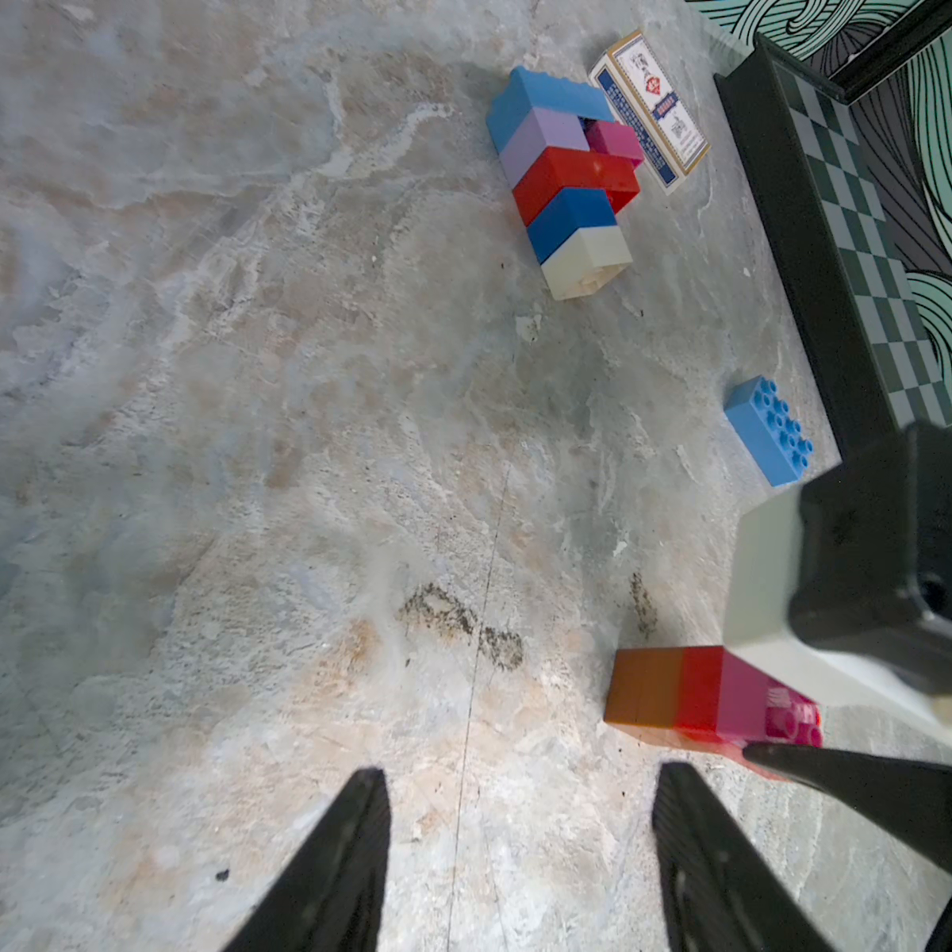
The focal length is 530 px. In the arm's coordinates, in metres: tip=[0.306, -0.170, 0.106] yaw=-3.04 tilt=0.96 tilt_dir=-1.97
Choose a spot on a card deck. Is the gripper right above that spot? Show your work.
Card deck: at (652, 107)
Going straight down, the gripper lands at: (346, 742)
Gap right in the image ≈ 0.162 m
Gap up in the image ≈ 0.358 m
Image right, in the arm's axes = (cos(yaw), sin(yaw)) = (cos(-3.04), sin(-3.04)) = (-0.995, -0.101)
Image up, in the arm's axes = (-sin(yaw), cos(yaw)) = (0.101, -0.995)
Move = gap right * image right + gap up * image up = 0.162 * (-0.995, -0.101) + 0.358 * (0.101, -0.995) = (-0.125, -0.373) m
New position = tip + move = (0.306, -0.170) + (-0.125, -0.373) = (0.181, -0.543) m
Distance to move = sqrt((-0.125)^2 + (-0.373)^2) = 0.393 m
Lined up (within 0.02 m)? 0.393 >= 0.02, so no
